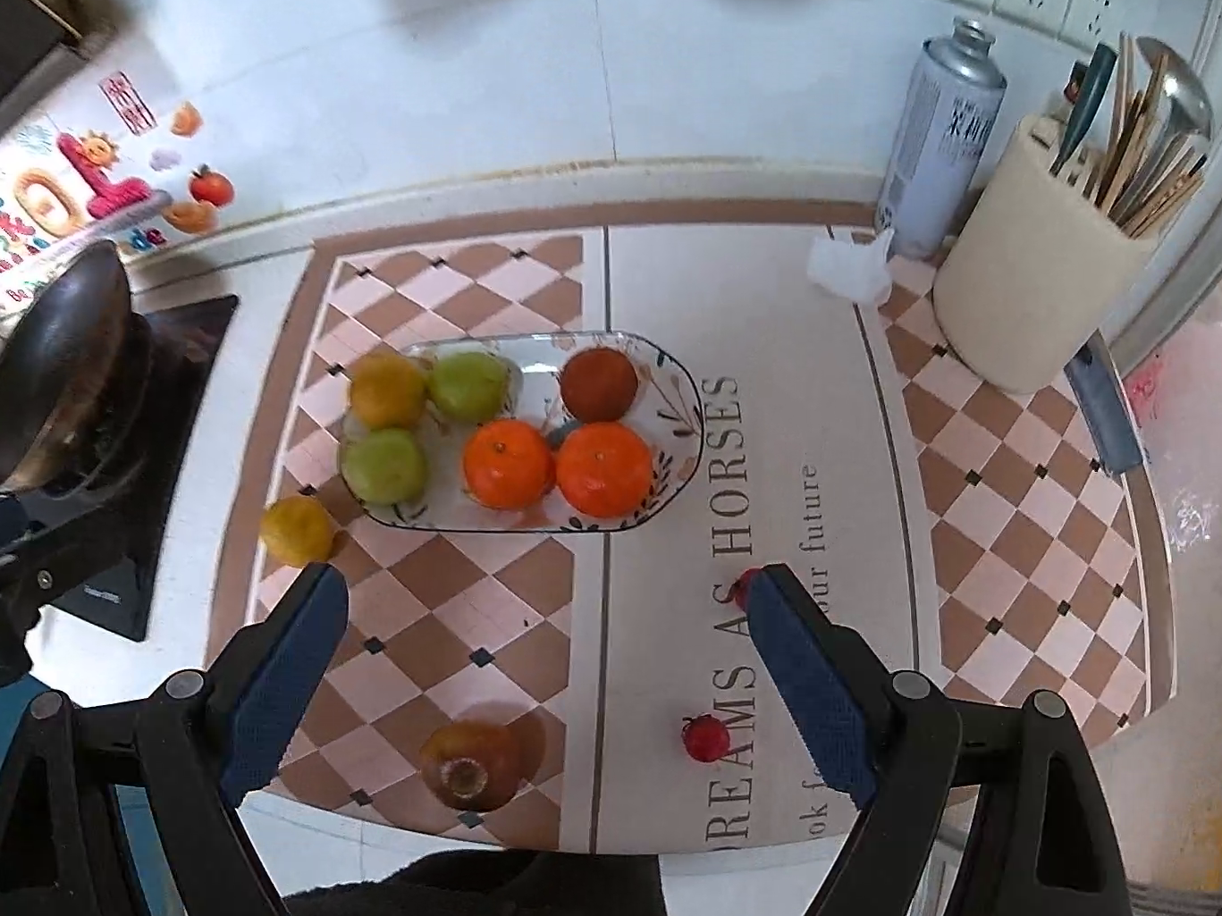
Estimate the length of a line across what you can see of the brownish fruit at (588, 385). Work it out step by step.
Real span ≈ 5.4 cm
Endpoints: (561, 388), (638, 381)
Span in the image = sqrt((638 - 561)^2 + (388 - 381)^2) = 77 px
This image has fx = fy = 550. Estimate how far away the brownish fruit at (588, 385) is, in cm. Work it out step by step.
Distance from the camera = focal length * real span / span in the image = 550 * 5.4 / 77 = 38.6 cm
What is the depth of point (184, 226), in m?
0.56
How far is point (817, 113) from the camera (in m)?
0.41
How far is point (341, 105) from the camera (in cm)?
43.4
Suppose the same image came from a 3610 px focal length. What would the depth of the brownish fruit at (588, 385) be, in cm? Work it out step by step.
Distance from the camera = focal length * real span / span in the image = 3610 * 5.4 / 77 = 253.2 cm
